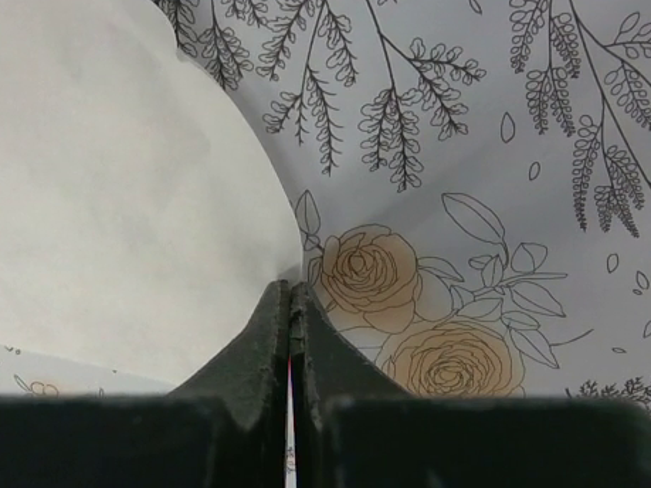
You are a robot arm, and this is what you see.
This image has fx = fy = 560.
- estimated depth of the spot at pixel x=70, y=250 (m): 0.148
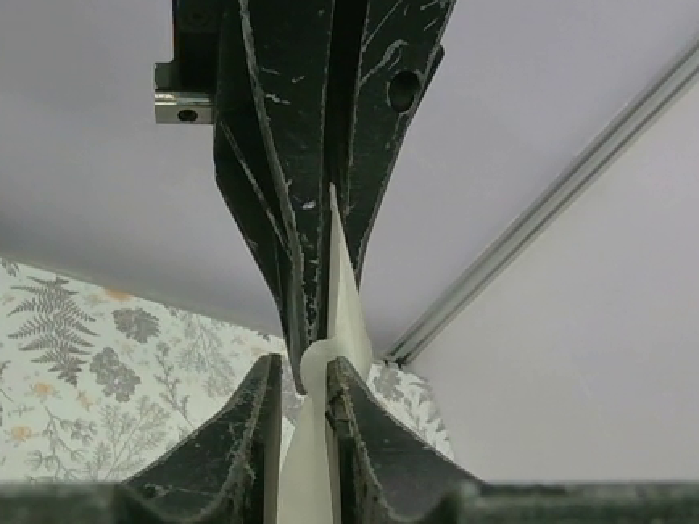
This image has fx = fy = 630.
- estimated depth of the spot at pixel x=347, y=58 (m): 0.142
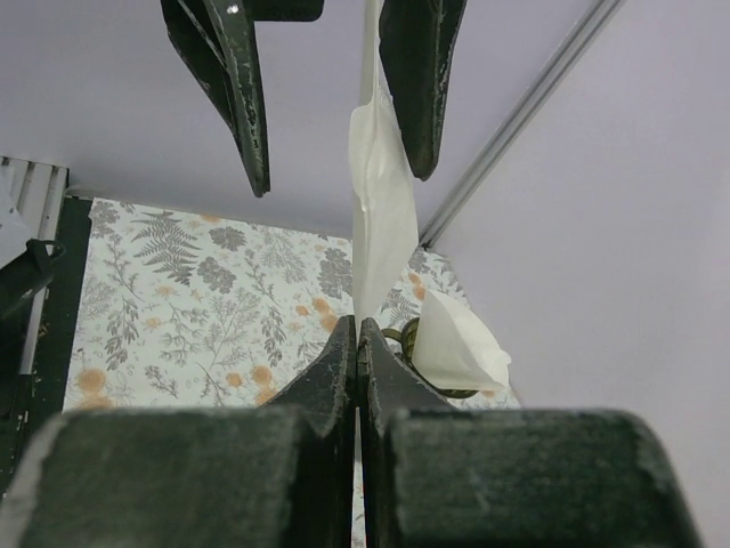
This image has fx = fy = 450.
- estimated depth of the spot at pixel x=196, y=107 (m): 0.676
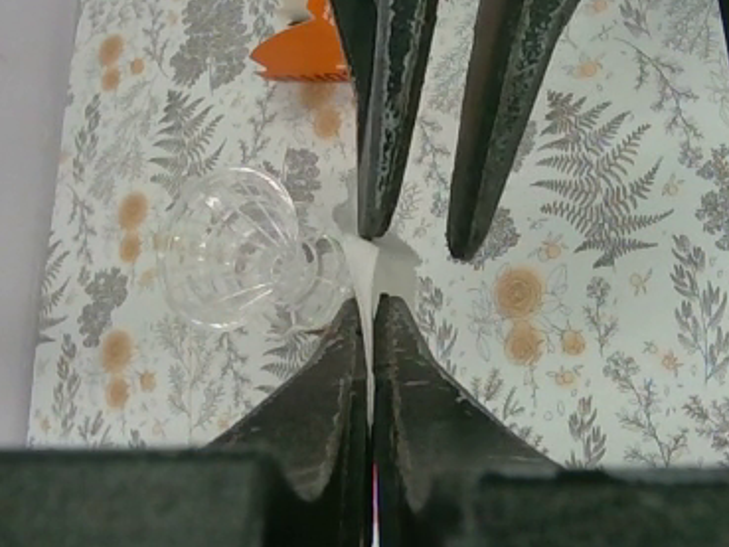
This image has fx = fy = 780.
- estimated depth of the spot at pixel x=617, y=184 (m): 0.591
